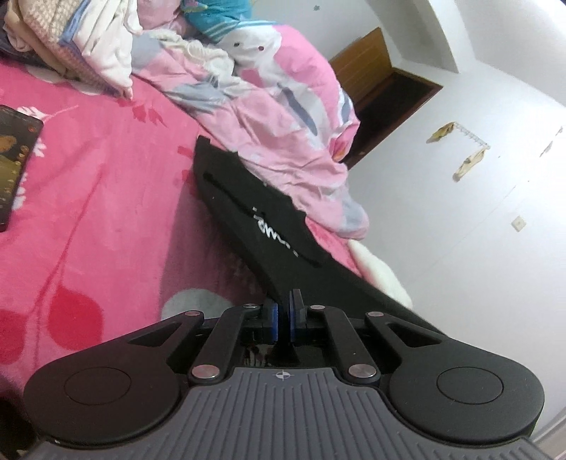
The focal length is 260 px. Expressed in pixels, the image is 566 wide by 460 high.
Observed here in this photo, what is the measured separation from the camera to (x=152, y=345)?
0.241ft

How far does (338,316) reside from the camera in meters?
0.095

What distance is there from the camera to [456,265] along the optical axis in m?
1.477

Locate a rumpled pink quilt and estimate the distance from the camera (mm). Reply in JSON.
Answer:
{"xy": [283, 117], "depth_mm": 805}

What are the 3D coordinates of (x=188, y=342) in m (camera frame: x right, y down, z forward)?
(-0.031, 0.035, 0.078)

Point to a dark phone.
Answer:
(14, 166)

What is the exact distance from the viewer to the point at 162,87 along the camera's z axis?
1.900 ft

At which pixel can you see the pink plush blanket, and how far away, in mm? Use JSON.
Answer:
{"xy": [88, 212], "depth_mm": 203}

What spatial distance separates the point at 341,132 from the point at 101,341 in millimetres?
1183

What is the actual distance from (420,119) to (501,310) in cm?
176.9

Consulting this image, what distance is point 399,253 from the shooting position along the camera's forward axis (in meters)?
1.786

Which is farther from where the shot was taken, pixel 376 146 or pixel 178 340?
pixel 376 146

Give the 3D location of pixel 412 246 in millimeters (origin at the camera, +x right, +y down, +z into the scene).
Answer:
(917, 93, 1739)

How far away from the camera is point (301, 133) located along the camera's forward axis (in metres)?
0.837

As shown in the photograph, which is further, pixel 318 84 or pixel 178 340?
pixel 318 84

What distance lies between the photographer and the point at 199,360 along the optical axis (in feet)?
0.211

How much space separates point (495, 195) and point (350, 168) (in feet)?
4.502

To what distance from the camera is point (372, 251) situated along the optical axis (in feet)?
6.369

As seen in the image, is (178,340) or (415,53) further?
(415,53)

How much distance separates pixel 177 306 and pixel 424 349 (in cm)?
21.9

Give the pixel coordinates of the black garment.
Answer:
[248, 212]
